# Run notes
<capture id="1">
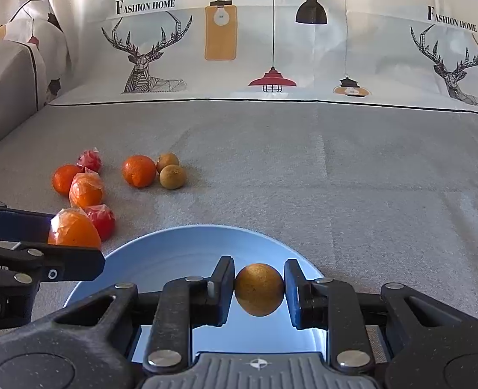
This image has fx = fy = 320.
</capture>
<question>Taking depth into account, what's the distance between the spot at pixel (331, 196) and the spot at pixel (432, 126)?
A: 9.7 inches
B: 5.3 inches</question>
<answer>A</answer>
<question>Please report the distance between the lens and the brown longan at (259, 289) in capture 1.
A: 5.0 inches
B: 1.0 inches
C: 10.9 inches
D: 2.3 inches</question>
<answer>A</answer>
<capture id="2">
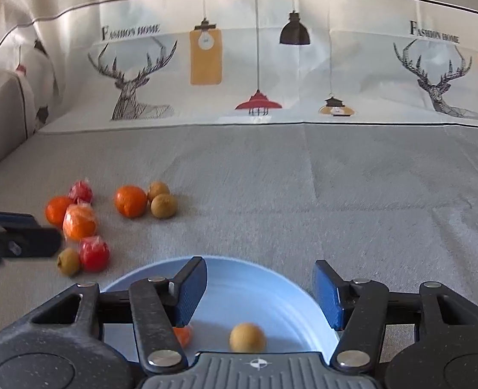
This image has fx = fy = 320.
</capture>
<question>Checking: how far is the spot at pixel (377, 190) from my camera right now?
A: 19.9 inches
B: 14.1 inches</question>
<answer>B</answer>
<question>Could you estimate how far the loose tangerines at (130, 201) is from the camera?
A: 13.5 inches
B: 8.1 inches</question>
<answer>A</answer>
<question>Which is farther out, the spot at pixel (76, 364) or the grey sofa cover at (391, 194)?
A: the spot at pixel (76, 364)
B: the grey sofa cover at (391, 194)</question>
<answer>B</answer>
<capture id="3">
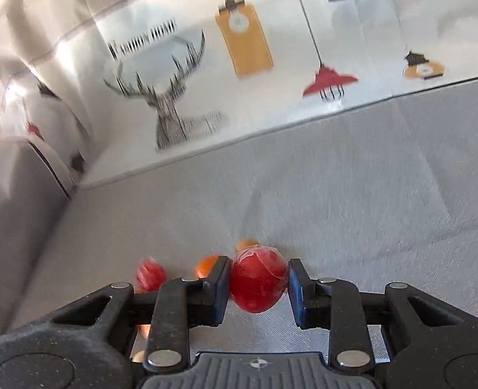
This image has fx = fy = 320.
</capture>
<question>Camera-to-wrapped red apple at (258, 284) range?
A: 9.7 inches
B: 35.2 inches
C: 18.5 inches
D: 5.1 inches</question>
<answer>D</answer>
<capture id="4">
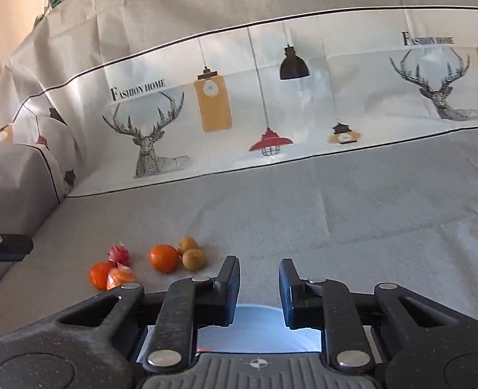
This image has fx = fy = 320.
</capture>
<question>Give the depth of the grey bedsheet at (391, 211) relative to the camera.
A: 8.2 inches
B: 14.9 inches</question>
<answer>B</answer>
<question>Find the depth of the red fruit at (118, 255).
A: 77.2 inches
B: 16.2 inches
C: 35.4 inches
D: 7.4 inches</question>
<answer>B</answer>
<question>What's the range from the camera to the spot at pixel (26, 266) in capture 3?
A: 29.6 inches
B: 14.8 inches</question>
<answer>B</answer>
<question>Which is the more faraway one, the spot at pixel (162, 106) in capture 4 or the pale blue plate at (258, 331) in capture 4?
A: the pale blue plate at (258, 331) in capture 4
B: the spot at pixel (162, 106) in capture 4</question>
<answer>B</answer>
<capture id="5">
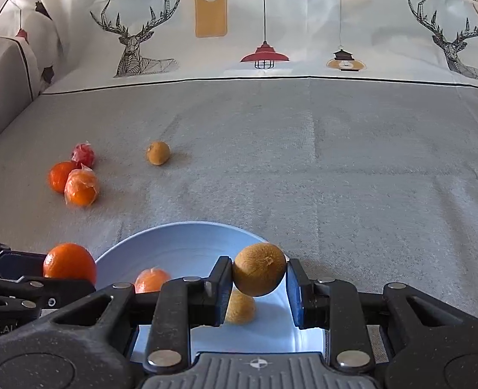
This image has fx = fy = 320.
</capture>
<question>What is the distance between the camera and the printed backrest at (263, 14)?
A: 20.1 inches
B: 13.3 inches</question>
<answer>A</answer>
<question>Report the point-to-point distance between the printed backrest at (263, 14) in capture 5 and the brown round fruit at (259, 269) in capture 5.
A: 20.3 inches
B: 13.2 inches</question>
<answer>A</answer>
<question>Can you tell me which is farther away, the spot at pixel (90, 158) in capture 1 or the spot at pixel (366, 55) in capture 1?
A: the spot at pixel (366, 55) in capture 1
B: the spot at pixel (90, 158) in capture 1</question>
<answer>A</answer>
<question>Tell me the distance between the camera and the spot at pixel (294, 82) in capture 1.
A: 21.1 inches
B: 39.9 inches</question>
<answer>A</answer>
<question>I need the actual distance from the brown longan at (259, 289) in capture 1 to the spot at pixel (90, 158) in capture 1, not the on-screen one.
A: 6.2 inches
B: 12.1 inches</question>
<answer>B</answer>
